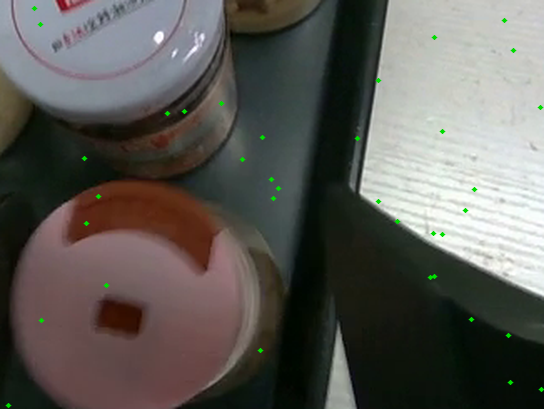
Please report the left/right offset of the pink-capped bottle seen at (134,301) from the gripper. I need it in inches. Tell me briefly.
0.3 in to the left.
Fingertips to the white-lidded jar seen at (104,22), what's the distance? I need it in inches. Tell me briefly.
I'd put it at 1.8 in.
